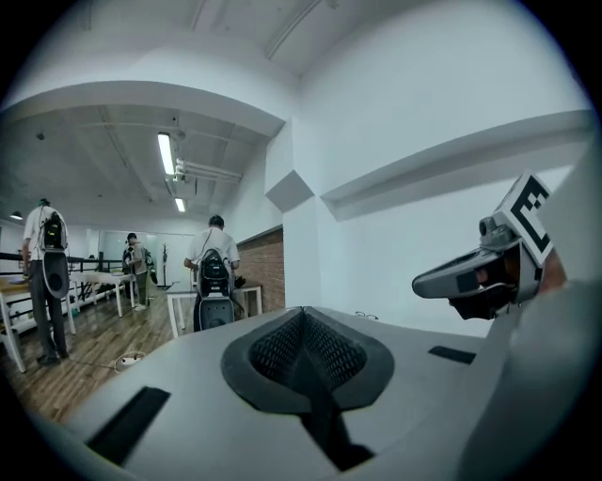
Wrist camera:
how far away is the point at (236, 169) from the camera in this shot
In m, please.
3.032 m or so.
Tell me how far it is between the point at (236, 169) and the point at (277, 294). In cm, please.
Just about 297.6 cm.
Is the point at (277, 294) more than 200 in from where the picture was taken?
no
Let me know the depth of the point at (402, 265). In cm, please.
62.5 cm.
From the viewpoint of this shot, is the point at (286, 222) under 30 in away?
no
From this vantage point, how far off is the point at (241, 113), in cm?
83.0 cm from the camera.
